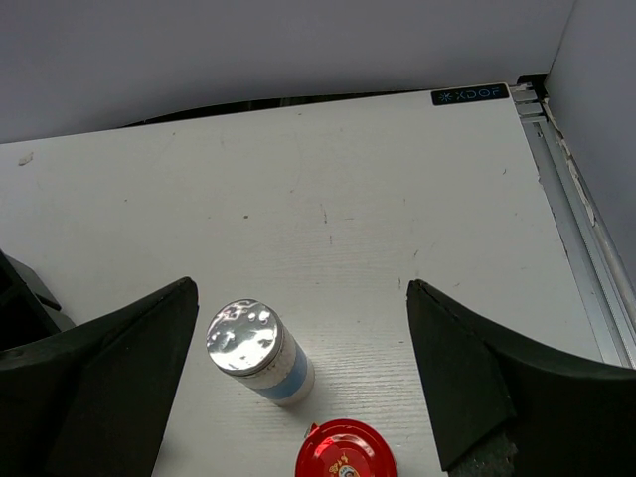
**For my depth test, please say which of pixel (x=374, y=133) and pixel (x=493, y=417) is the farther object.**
Pixel (x=374, y=133)

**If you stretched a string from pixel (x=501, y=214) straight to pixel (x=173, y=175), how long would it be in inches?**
18.7 inches

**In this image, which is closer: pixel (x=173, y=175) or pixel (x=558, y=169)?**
Pixel (x=558, y=169)

